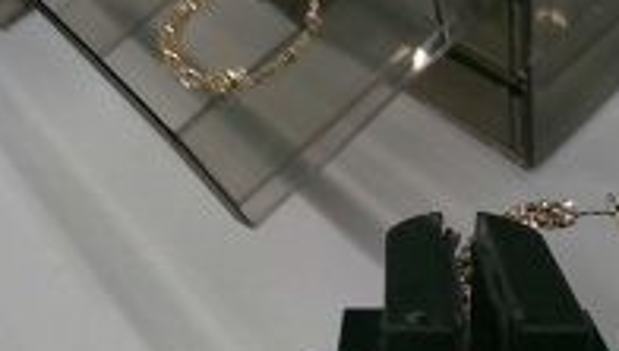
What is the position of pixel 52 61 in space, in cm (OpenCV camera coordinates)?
(-11.1, -4.9, 31.8)

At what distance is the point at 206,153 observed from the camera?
0.133 m

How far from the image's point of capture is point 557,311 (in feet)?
0.239

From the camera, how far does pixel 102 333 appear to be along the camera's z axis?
0.225 meters

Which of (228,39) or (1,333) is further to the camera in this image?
(228,39)

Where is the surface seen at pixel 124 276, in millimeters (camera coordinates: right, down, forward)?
(-61, 34, 236)

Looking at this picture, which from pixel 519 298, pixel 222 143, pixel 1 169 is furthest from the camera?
pixel 1 169

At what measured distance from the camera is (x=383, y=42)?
0.490ft

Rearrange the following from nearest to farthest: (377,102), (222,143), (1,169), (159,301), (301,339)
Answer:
1. (222,143)
2. (377,102)
3. (301,339)
4. (159,301)
5. (1,169)

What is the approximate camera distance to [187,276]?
0.750 feet

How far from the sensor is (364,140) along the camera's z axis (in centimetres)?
24.1

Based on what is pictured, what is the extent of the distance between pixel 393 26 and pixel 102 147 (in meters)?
0.162

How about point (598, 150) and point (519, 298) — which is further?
point (598, 150)

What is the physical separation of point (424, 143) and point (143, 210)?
102mm

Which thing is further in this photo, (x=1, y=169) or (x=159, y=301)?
(x=1, y=169)

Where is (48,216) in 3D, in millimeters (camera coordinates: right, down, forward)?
(-94, 16, 263)

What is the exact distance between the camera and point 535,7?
164mm

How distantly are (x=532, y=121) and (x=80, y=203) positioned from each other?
6.47 inches

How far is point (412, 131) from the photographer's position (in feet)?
0.777

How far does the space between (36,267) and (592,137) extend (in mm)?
195

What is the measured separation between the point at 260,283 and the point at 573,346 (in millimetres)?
156

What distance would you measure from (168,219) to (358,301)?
0.257 ft

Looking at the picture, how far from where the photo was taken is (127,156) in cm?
27.0
